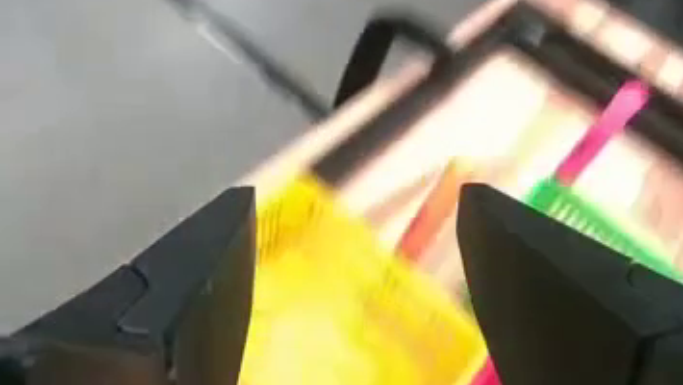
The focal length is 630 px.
In the gripper's forward direction, the gap from the tips to the yellow bin at [364, 359] measures twenty-one centimetres.
Measured against the claw, the pink marker at [630, 101] lies right.
To face the yellow bin at [364, 359] head-on, the hand should translate two centimetres right and twenty-two centimetres down.
